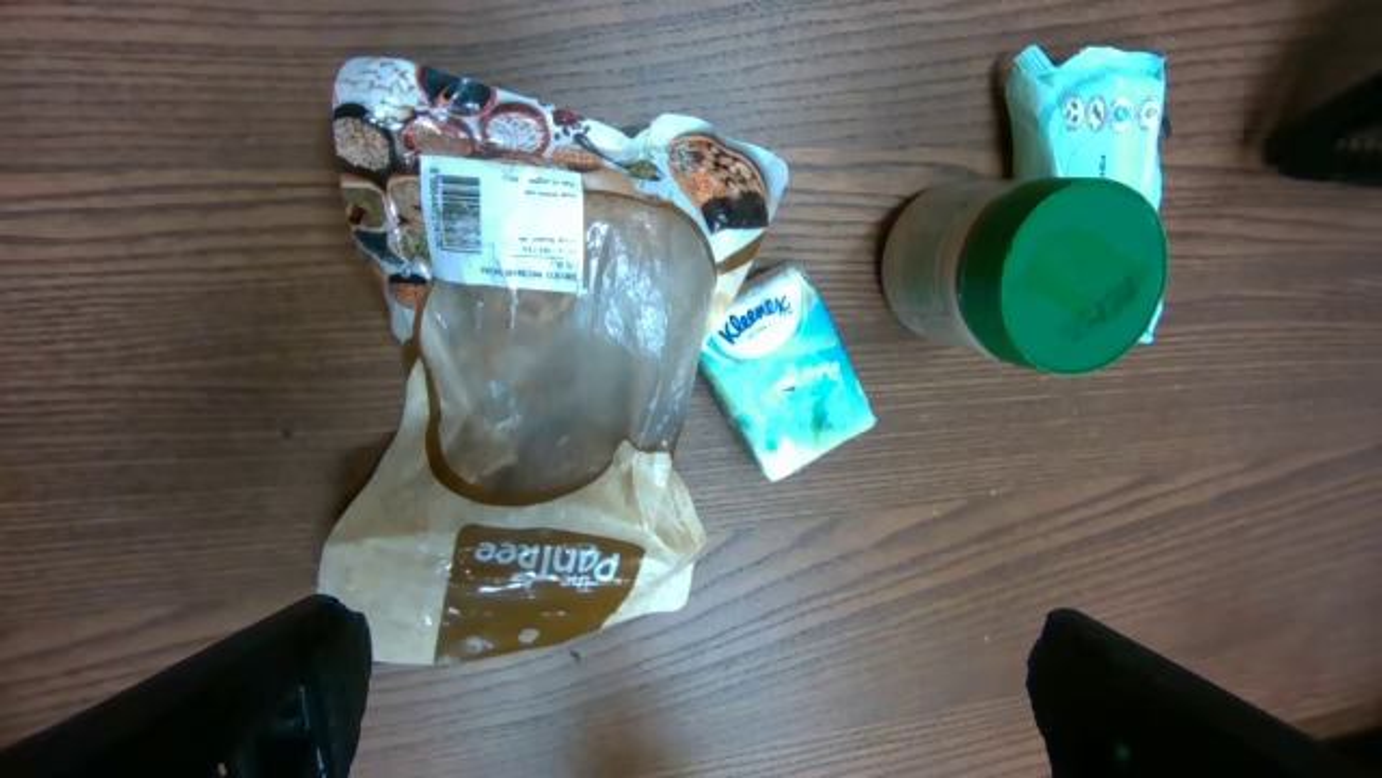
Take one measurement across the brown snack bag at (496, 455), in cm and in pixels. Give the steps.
Real size ~ 20.7 cm
Endpoints: (456, 659), (565, 108)
Size in pixels = sqrt((565 - 456)**2 + (659 - 108)**2) = 562 px
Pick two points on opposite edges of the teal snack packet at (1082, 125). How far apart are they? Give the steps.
Real size ~ 6.2 cm
Endpoints: (1014, 123), (1161, 129)
Size in pixels = sqrt((1161 - 1014)**2 + (129 - 123)**2) = 147 px
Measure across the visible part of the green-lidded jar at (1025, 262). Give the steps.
Real size ~ 6.2 cm
Endpoints: (1025, 182), (1025, 366)
Size in pixels = 366 - 182 = 184 px
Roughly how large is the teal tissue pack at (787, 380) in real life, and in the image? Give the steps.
Real size ~ 7.3 cm
Endpoints: (738, 295), (828, 450)
Size in pixels = sqrt((828 - 738)**2 + (450 - 295)**2) = 179 px
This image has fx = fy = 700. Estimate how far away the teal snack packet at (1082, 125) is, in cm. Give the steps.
Distance = focal length * real size / size in pixels = 700 * 6.2 / 147 = 29.5 cm
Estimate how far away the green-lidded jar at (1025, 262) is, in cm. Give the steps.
Distance = focal length * real size / size in pixels = 700 * 6.2 / 184 = 23.6 cm
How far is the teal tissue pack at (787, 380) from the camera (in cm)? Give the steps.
Distance = focal length * real size / size in pixels = 700 * 7.3 / 179 = 28.5 cm
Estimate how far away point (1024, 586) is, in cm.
36.7
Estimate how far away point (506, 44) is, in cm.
25.2
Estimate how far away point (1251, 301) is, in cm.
35.6
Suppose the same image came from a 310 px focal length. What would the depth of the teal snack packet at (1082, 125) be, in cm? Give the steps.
Distance = focal length * real size / size in pixels = 310 * 6.2 / 147 = 13.1 cm
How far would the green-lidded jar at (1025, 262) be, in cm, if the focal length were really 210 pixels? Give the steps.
Distance = focal length * real size / size in pixels = 210 * 6.2 / 184 = 7.1 cm
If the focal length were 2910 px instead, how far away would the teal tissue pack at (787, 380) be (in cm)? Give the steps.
Distance = focal length * real size / size in pixels = 2910 * 7.3 / 179 = 118.7 cm
